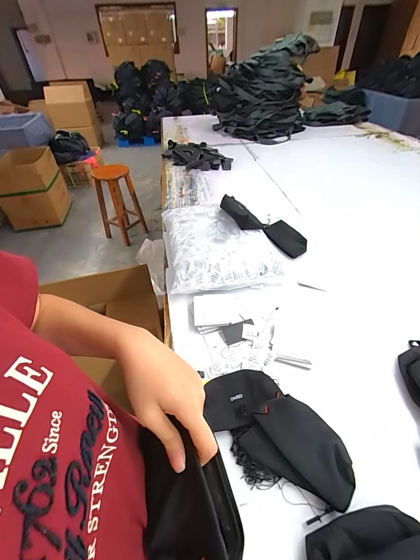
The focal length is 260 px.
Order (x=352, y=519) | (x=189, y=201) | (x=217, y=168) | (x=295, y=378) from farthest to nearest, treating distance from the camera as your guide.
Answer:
1. (x=217, y=168)
2. (x=189, y=201)
3. (x=295, y=378)
4. (x=352, y=519)

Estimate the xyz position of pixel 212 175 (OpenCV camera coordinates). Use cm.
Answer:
(1.9, -65.1, 160.4)

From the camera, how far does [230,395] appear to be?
0.545 m

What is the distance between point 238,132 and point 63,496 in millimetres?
2478

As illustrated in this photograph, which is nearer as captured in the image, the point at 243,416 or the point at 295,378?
the point at 243,416

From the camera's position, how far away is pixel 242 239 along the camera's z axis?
0.828 m

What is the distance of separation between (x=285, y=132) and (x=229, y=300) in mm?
2109

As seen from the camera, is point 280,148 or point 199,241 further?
point 280,148

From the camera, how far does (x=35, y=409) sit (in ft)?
0.600

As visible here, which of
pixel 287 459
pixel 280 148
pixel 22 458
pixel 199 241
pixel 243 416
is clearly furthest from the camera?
pixel 280 148

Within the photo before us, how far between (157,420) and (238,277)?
0.559 m

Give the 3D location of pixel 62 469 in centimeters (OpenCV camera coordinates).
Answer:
(-10.1, 12.9, 18.1)

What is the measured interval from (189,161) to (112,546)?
1768 mm

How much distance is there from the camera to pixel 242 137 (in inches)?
86.66

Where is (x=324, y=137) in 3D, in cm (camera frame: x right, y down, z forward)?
(104.8, -131.7, 237.1)

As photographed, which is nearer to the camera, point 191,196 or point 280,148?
point 191,196

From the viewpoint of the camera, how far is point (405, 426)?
0.521 metres

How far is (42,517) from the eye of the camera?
0.161 metres

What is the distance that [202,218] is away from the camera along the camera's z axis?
933 mm

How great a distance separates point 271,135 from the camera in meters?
2.197

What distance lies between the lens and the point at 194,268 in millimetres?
768

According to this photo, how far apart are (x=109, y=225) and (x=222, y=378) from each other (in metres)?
2.037

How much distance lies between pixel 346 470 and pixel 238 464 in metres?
0.182
